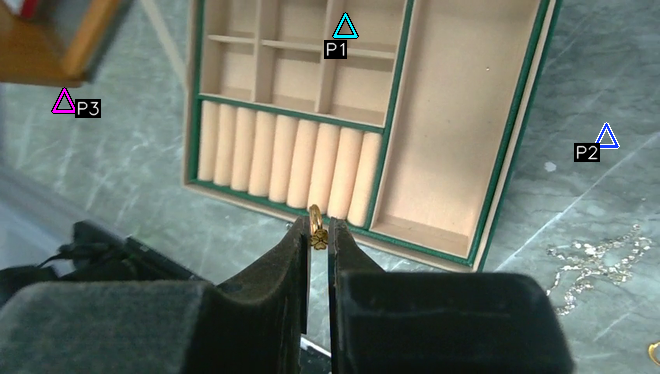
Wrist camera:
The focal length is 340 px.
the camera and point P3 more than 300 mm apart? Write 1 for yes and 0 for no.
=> 1
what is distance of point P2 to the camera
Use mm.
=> Looks like 211 mm.
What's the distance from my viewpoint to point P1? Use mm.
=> It's roughly 215 mm from the lens.
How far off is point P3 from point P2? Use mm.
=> Best guess: 535 mm.
